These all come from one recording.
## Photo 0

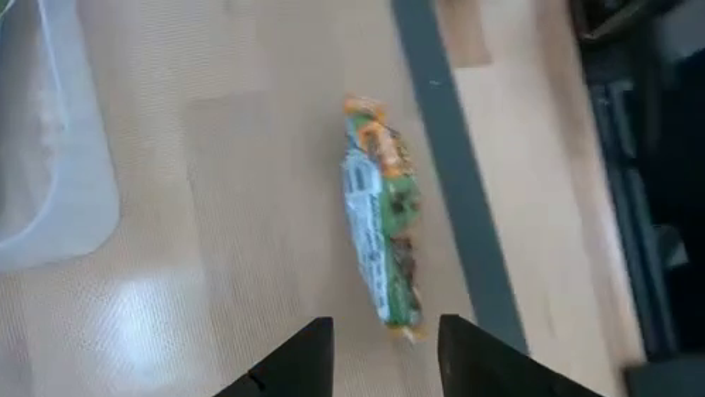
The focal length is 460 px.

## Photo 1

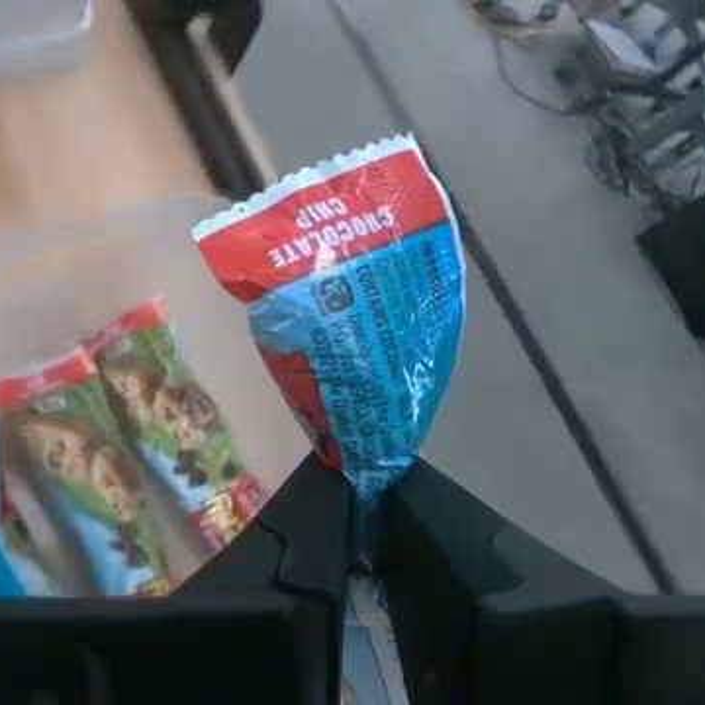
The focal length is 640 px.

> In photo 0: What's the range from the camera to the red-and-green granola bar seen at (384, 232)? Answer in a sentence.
Judging by eye, the red-and-green granola bar seen at (384, 232) is 23.3 centimeters from the camera.
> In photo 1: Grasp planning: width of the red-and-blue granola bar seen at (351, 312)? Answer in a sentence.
The red-and-blue granola bar seen at (351, 312) is approximately 3.0 centimeters in width.
